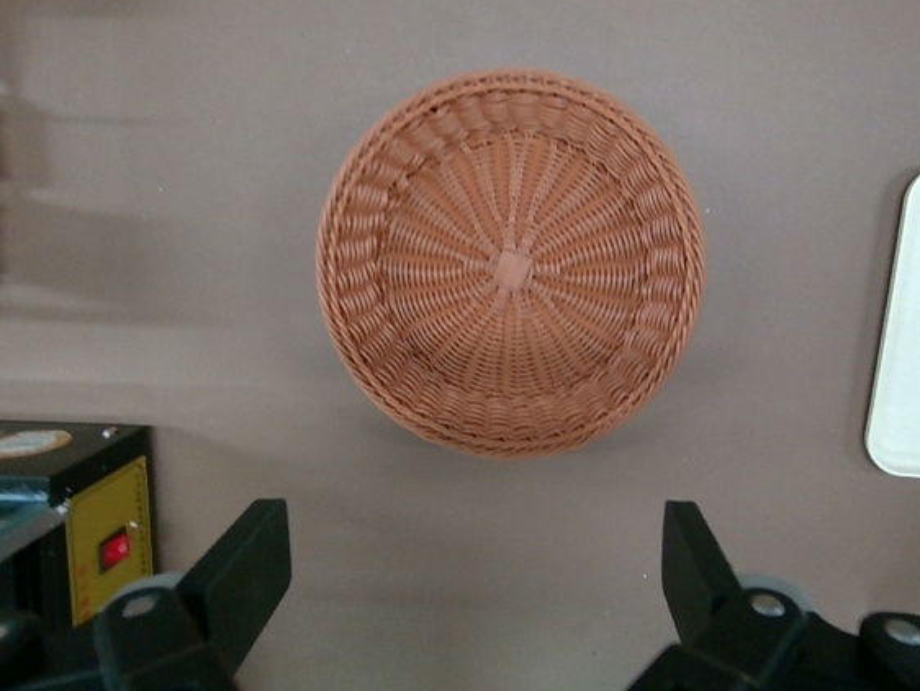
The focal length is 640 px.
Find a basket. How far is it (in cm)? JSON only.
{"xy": [511, 272], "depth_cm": 52.0}
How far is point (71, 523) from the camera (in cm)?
45.4
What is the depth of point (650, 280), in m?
0.516
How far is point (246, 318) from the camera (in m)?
0.545
